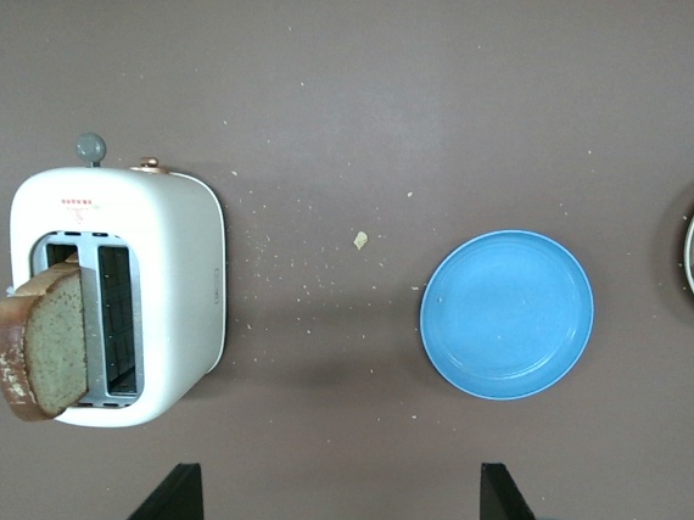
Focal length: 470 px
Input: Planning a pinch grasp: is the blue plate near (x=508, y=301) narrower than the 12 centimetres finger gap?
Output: No.
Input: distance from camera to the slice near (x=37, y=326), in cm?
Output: 33.0 centimetres.
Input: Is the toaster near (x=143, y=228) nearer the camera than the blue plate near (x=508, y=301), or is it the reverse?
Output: The toaster.
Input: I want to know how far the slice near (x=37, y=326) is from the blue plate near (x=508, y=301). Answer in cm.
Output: 45.3 centimetres.
